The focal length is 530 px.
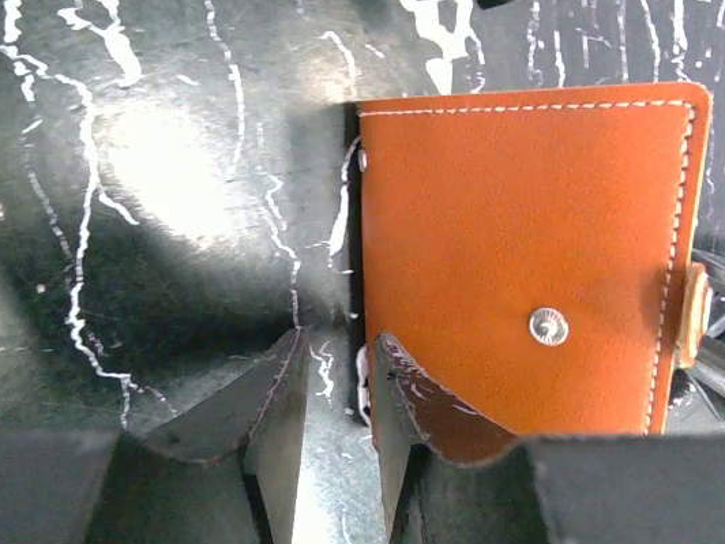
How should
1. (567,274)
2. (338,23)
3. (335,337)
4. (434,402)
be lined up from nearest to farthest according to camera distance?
(434,402)
(567,274)
(338,23)
(335,337)

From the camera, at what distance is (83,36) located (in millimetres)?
109

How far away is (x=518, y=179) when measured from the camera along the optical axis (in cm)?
12.0

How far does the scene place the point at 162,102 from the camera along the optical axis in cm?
12.0

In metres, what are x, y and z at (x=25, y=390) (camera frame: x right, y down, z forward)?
(-0.076, 0.027, 0.117)

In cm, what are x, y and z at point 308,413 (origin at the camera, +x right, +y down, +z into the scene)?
(-1.6, 4.3, 16.1)

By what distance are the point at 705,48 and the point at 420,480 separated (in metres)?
0.255

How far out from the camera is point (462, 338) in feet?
0.454

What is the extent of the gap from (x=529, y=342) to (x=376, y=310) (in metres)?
0.044

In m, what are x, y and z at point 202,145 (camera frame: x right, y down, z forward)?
(-0.039, -0.031, 0.127)

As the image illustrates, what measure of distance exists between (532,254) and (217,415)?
0.078 m

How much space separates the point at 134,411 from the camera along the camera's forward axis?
0.431 feet

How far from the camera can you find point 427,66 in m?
0.158

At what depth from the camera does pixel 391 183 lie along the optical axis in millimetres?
140

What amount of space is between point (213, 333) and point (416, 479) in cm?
8.3

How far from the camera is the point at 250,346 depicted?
0.477 feet

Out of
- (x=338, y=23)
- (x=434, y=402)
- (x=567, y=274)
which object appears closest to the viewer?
(x=434, y=402)

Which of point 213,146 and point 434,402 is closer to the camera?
point 434,402

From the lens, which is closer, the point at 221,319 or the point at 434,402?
the point at 434,402

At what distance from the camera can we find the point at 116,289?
4.85 inches

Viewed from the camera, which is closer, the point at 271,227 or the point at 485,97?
the point at 485,97

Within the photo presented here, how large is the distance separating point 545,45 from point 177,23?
0.409 feet

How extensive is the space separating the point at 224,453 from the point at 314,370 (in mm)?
95
